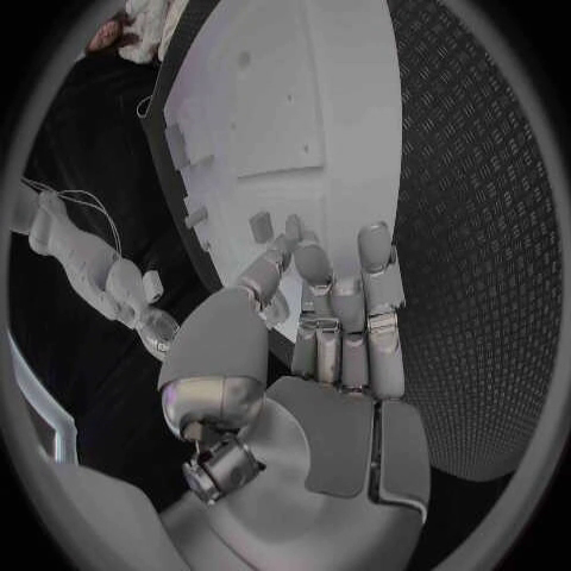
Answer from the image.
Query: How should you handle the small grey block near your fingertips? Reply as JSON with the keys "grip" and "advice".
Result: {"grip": "fingertip pinch", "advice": "Close your thumb and a finger on it gently, and avoid knocking the nearby pieces."}
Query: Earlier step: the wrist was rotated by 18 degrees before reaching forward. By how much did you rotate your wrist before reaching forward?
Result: I rotated my wrist by 18 degrees.
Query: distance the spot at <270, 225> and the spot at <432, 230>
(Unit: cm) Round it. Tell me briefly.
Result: Approximately 14 centimetres.
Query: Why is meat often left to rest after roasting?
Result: Resting lets the juices settle back through the meat, so less runs out when it is carved.
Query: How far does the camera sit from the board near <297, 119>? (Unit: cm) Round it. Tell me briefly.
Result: Estimated at 9 centimetres.
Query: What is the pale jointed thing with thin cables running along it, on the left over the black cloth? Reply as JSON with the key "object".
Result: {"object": "robot arm"}
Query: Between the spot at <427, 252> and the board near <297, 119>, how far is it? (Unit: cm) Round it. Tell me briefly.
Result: 11 centimetres or so.
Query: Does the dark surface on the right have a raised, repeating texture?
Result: Yes, it is textured.
